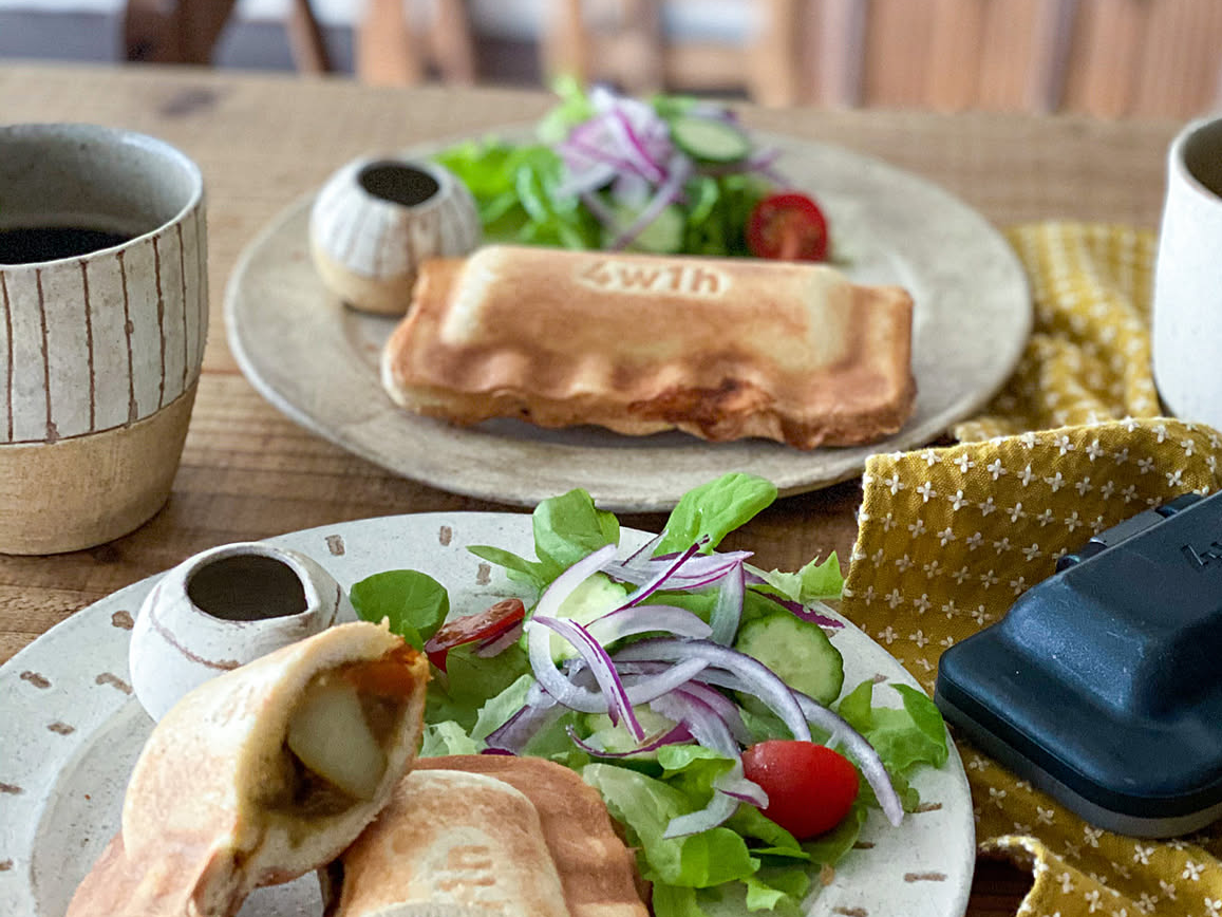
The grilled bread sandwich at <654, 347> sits 0.743 meters from the camera.
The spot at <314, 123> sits 0.960 meters from the camera.
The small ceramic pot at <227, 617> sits 0.591 meters from the camera.
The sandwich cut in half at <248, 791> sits 0.527 meters from the camera.
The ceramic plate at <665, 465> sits 0.726 meters from the camera.
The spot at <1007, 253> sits 0.841 meters from the camera.
